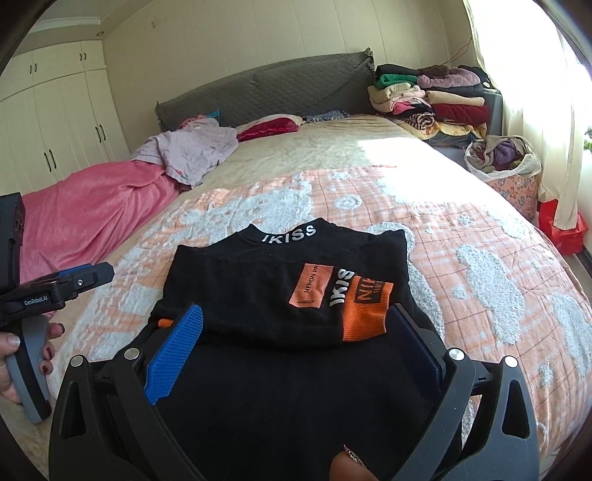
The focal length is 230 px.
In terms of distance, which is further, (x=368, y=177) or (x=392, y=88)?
(x=392, y=88)

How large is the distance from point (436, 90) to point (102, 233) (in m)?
2.017

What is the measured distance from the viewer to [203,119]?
1497 millimetres

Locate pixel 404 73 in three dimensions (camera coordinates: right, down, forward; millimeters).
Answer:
(817, -1258, 1186)

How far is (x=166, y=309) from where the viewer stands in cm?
27.3

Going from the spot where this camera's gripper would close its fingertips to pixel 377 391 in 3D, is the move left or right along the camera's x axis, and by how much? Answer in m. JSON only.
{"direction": "right", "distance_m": 0.075}

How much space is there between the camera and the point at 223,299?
0.950 feet

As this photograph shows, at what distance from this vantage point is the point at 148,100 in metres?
1.778

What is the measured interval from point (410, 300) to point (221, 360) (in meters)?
0.221

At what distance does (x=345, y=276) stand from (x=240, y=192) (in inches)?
18.73

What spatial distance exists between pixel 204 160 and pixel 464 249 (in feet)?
3.360

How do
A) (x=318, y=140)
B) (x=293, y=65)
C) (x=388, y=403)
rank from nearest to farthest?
(x=388, y=403) → (x=318, y=140) → (x=293, y=65)

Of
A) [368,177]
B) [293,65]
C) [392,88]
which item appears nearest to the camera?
[368,177]

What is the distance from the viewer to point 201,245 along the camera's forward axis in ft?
1.463

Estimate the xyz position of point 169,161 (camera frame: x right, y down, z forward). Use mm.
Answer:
(-509, -334, 788)

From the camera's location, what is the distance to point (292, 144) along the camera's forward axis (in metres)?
1.062

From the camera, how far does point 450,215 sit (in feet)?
1.198

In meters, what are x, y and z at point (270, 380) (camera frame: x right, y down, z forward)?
(-0.023, 0.136, 0.196)

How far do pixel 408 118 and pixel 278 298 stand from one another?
5.069 ft

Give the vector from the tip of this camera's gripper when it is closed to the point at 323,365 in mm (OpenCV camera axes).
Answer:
(28, 85, 73)

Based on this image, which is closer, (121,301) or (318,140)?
(121,301)

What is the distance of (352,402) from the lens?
164mm

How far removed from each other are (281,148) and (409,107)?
0.985 meters

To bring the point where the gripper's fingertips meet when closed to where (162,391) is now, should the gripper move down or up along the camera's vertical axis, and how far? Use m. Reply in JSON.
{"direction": "down", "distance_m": 0.018}

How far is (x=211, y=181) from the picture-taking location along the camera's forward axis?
32.97 inches

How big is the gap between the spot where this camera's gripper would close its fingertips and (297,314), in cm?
13.0

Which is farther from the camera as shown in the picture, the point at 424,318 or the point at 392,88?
the point at 392,88
